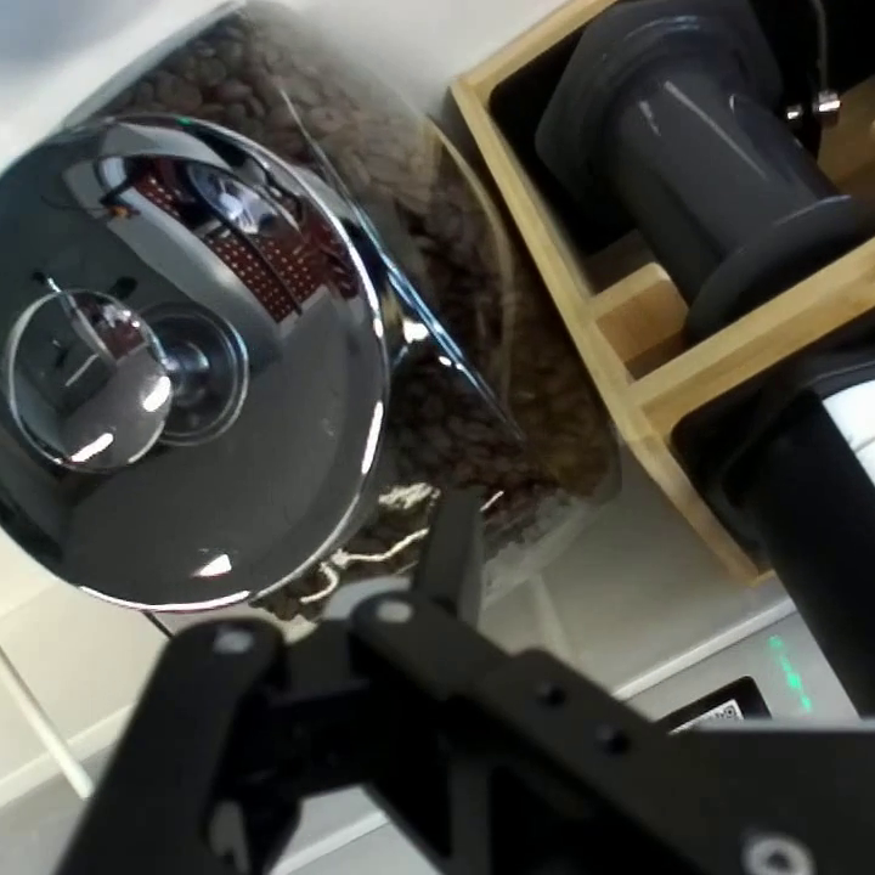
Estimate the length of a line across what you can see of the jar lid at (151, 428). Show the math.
Physical size ~ 12.6 cm
Edges: (123, 604), (201, 123)
Apparent size = sqrt((201 - 123)**2 + (604 - 123)**2) = 487 px
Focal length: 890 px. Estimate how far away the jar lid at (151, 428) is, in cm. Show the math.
Distance from the camera = focal length * physical size / apparent size = 890 * 12.6 / 487 = 23.0 cm
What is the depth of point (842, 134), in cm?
38.1
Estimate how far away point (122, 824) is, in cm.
7.9
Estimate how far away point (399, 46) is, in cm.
34.8
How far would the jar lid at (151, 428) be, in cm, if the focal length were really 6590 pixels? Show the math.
Distance from the camera = focal length * physical size / apparent size = 6590 * 12.6 / 487 = 170.5 cm
